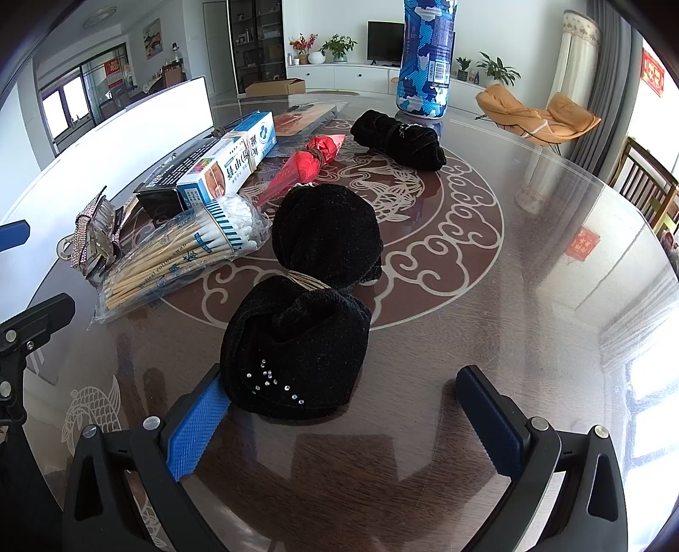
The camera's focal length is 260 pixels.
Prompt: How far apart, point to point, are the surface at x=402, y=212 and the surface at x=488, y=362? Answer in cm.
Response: 12.8

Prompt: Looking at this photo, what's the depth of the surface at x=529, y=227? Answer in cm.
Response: 19.5

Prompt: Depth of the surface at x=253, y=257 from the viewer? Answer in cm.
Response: 16.6

